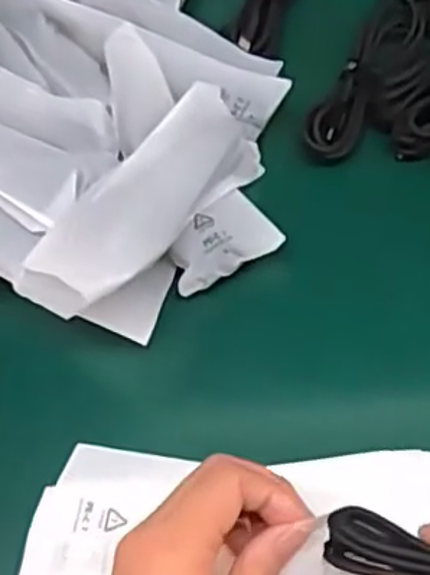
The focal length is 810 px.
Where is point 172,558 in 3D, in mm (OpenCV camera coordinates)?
(-16, 102, 301)

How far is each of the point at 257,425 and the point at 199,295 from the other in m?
0.077

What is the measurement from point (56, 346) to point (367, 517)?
0.200m

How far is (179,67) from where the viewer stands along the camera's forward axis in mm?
466

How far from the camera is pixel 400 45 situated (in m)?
0.494

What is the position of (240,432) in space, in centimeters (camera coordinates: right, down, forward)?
(1.4, 7.9, 43.4)

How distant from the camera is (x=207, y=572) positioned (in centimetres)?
30.6

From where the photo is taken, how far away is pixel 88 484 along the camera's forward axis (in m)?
0.403

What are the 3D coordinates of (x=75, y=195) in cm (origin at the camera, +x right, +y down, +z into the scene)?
(-6.8, -4.4, 43.0)

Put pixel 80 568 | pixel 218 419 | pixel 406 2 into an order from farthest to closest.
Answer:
1. pixel 406 2
2. pixel 218 419
3. pixel 80 568

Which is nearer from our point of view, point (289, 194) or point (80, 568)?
point (80, 568)

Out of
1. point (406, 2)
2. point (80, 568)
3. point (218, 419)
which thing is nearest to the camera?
point (80, 568)

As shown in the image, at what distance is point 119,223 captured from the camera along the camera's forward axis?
0.407 metres

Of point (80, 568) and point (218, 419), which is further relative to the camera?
point (218, 419)

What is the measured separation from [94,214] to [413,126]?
18.2 cm

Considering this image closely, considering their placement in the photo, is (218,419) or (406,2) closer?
(218,419)

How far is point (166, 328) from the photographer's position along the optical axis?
0.446m

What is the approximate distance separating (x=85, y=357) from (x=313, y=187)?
0.510 ft

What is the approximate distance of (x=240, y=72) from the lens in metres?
0.471

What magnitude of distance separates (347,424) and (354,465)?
57 millimetres

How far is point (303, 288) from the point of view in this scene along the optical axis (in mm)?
446

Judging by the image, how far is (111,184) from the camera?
422 millimetres

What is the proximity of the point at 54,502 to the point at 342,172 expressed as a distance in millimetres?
233
